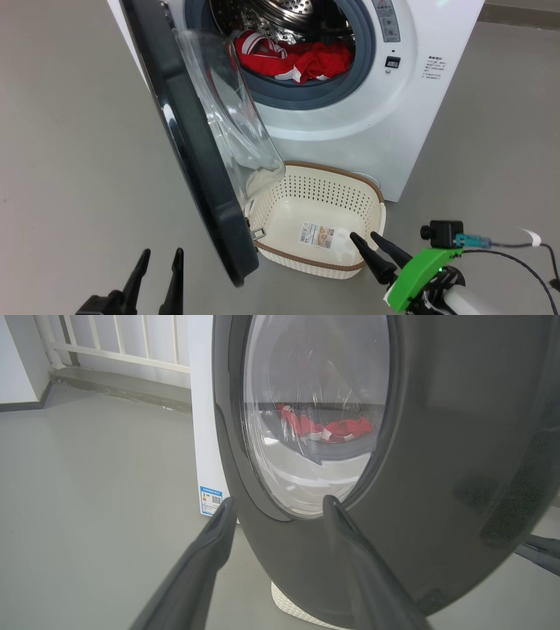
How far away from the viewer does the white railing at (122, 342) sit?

approx. 1.149 m

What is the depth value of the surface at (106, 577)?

approx. 0.520 m

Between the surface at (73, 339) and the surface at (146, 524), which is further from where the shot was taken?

the surface at (73, 339)

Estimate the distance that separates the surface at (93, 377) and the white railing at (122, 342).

approx. 0.319 m

